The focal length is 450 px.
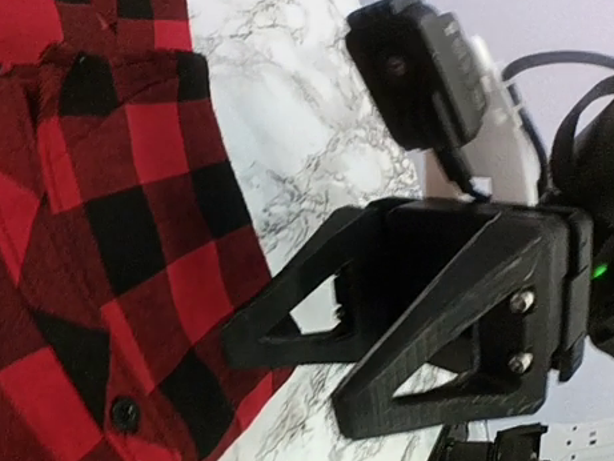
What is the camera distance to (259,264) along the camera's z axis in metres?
0.266

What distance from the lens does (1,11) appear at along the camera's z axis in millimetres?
150

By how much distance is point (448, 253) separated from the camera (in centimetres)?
16.2

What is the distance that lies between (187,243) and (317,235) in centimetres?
8.1

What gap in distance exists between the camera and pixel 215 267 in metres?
0.239

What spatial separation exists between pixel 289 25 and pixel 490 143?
0.955 feet

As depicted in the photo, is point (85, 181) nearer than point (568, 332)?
No

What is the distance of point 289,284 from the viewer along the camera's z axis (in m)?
0.159

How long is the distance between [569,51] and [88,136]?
0.561 m

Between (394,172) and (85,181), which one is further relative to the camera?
(394,172)

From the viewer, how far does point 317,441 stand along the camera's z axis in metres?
0.315

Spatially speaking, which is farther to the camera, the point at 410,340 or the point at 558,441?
the point at 558,441

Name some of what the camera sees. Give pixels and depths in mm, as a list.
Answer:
- shirt (32, 200): 142 mm

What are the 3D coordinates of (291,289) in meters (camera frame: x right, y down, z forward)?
(-0.006, 0.021, 0.159)

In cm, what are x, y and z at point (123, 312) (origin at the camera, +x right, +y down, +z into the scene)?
(-7.6, 3.2, 17.2)

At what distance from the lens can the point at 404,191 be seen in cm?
53.3

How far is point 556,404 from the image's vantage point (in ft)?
2.068

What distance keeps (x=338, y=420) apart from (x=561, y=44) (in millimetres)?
575
